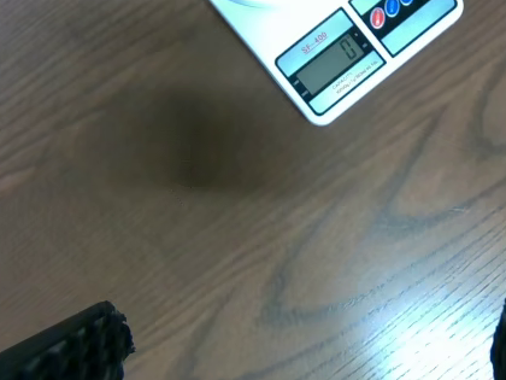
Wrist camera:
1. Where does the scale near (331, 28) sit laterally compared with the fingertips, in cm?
Right 1.5 centimetres
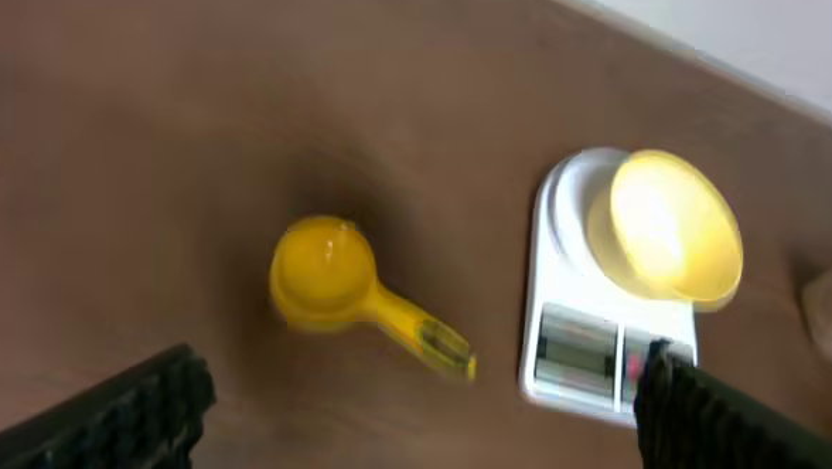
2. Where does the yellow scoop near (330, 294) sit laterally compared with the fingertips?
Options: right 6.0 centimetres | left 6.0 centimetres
left 6.0 centimetres
